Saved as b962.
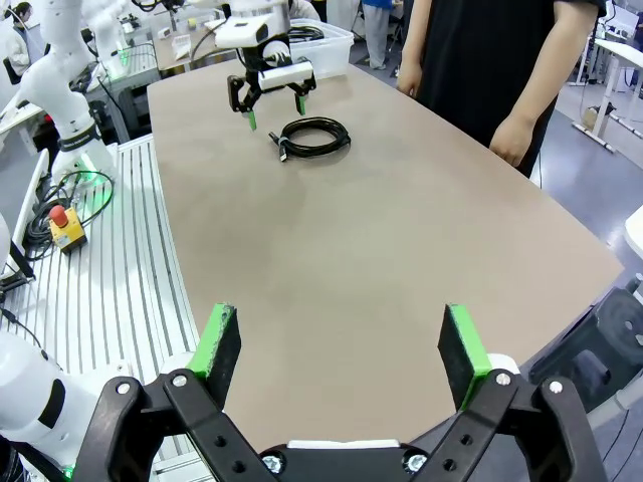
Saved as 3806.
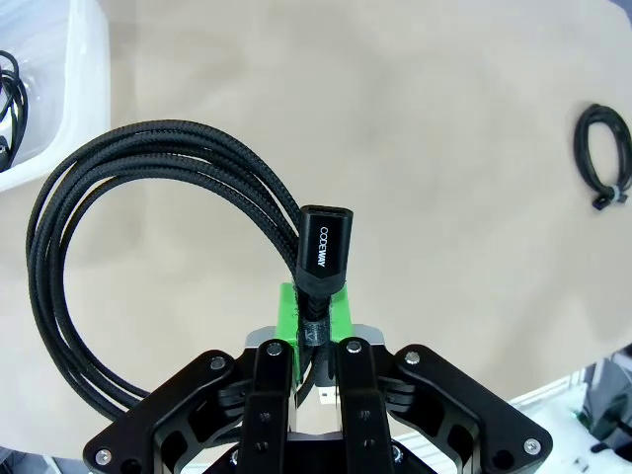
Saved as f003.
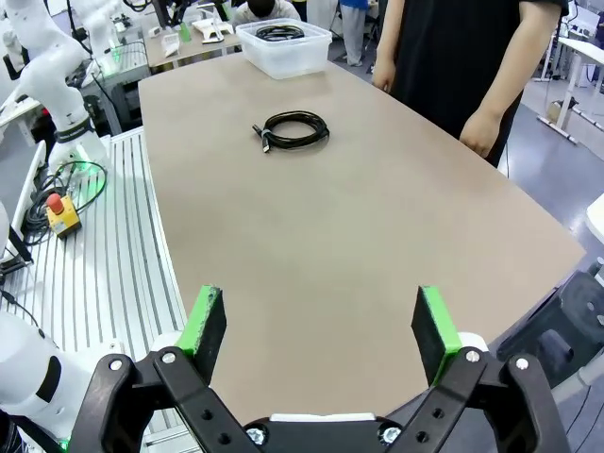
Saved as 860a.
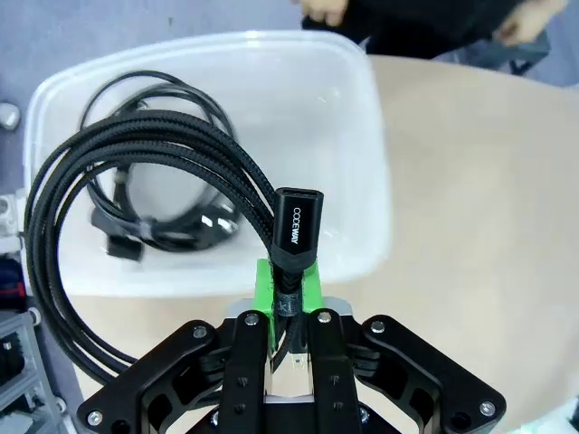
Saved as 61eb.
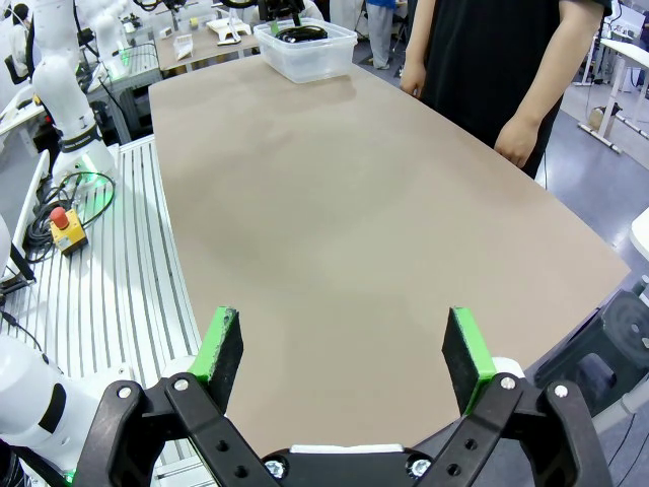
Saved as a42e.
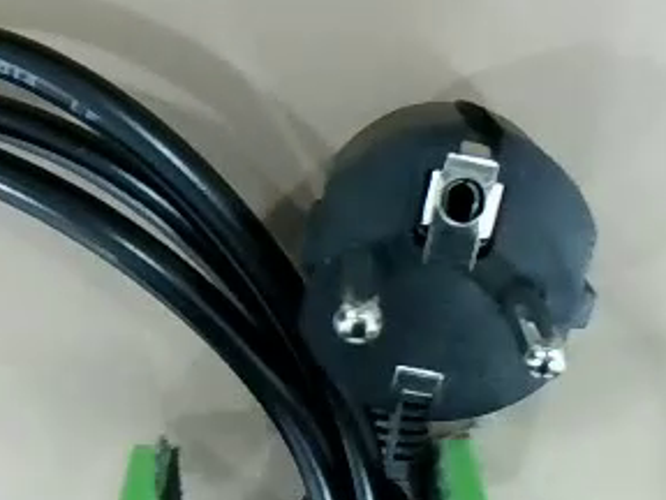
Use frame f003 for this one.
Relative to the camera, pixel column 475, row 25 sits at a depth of 24.3 inches.
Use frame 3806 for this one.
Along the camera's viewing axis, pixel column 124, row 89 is 12.3 inches out.
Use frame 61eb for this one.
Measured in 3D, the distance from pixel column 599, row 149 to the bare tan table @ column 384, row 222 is 114.3 inches.
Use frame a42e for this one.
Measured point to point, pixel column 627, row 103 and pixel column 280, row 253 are 2.2 inches apart.
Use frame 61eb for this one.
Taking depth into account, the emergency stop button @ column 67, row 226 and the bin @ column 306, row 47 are 28.1 inches apart.
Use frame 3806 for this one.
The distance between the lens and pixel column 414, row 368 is 4.1 inches.
